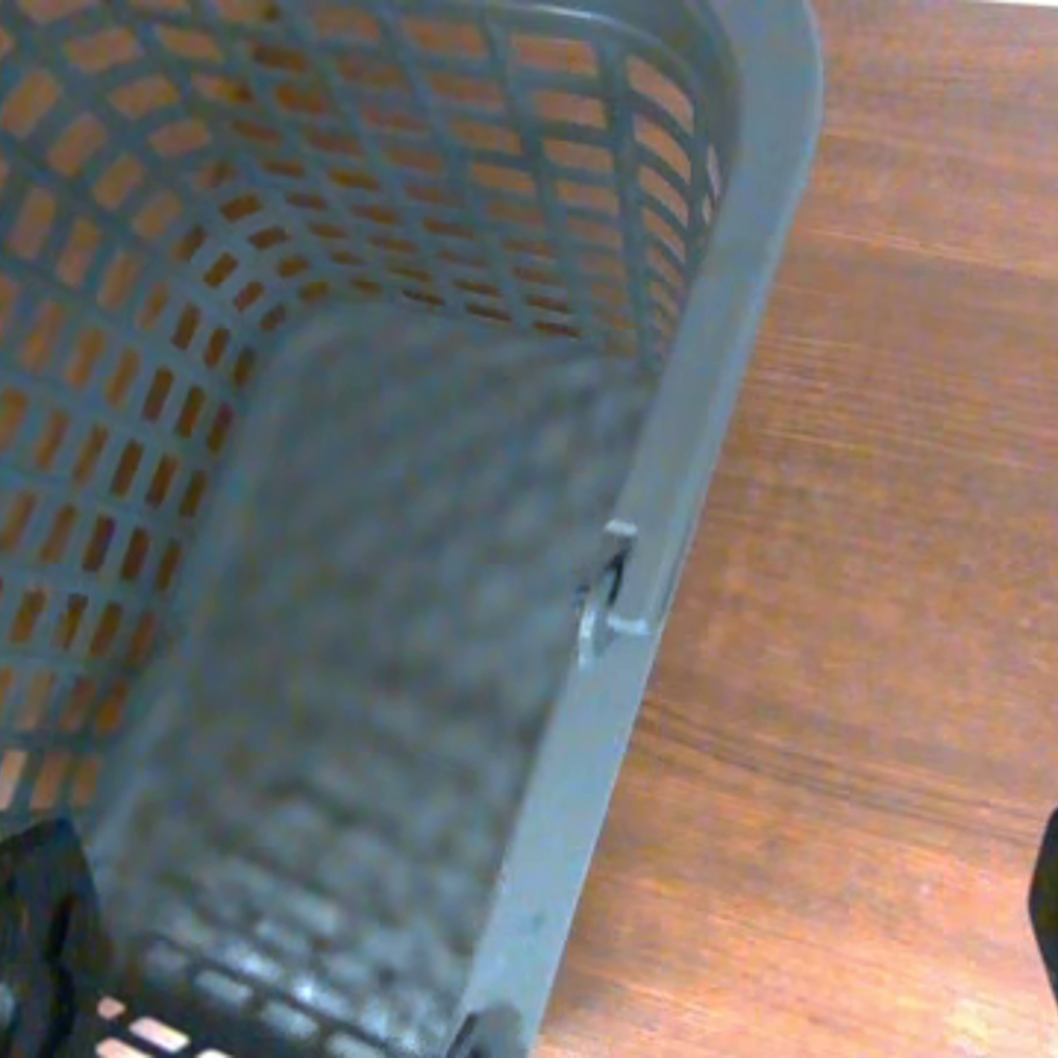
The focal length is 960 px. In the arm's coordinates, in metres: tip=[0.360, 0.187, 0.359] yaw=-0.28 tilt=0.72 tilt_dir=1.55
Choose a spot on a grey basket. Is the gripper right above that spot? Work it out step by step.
Grey basket: pixel (198, 321)
Spot straight below the gripper: (731, 782)
Error right in the picture ≈ -0.241 m
Error up in the picture ≈ 0.212 m
Picture right, in the arm's axes = (cos(yaw), sin(yaw)) = (cos(-0.28), sin(-0.28)) = (0.961, -0.276)
Picture up, in the arm's axes = (-sin(yaw), cos(yaw)) = (0.276, 0.961)
Move = error right × picture right + error up × picture up = -0.241 × (0.961, -0.276) + 0.212 × (0.276, 0.961) = (-0.173, 0.270) m
New position = tip + move = (0.360, 0.187) + (-0.173, 0.270) = (0.187, 0.457) m
Distance to move = √((-0.173)² + 0.270²) = 0.321 m
Lined up (within 0.02 m)? 0.321 ≥ 0.02, so no
